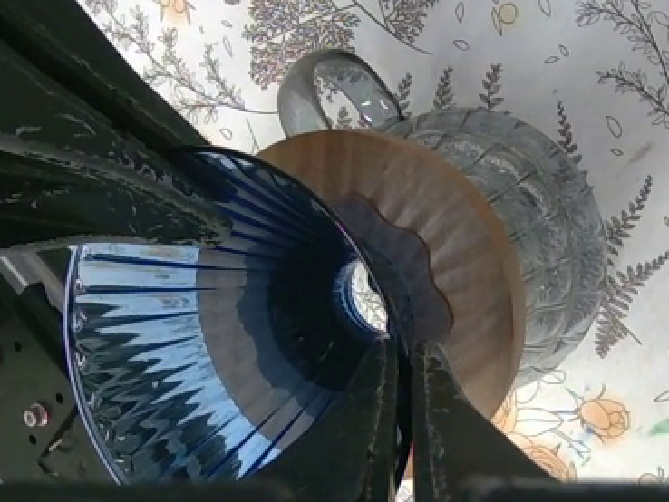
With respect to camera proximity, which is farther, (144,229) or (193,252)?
(193,252)

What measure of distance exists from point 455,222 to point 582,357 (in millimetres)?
128

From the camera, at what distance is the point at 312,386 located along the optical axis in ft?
0.672

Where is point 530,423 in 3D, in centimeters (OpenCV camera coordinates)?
(8.1, 7.1, 28.6)

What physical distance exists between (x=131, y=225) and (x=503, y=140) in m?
0.149

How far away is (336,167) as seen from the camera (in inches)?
7.40

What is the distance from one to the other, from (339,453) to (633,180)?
205mm

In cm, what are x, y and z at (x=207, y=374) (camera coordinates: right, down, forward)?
(-3.3, 3.2, 19.0)

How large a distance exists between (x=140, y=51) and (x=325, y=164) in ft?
0.668

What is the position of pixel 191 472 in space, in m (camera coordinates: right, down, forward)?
(-0.035, 0.054, 0.177)

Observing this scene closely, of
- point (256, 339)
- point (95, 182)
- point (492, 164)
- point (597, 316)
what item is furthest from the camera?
point (597, 316)

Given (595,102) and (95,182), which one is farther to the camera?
(595,102)

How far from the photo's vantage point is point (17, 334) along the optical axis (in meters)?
0.426

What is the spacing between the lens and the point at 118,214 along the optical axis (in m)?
0.149

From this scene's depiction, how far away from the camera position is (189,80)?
344 millimetres

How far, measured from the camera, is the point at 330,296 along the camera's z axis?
21.4cm

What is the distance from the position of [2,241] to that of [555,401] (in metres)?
0.213

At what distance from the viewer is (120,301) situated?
0.176 m

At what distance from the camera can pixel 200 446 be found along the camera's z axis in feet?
0.599

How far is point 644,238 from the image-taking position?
0.252 meters

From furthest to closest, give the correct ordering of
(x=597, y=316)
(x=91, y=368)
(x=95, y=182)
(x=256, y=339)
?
(x=597, y=316) > (x=256, y=339) > (x=91, y=368) > (x=95, y=182)

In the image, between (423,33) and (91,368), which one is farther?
(423,33)

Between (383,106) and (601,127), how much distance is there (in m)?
0.085
